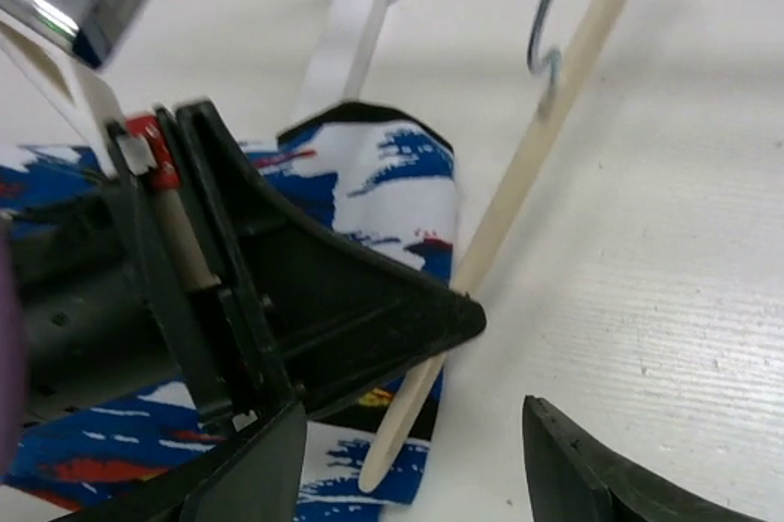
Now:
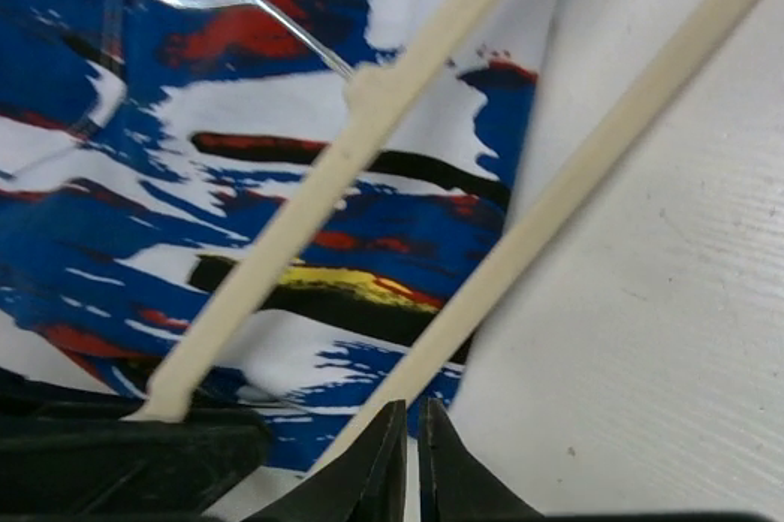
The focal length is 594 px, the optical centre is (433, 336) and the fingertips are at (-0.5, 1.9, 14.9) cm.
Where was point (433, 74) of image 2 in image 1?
[388, 246]
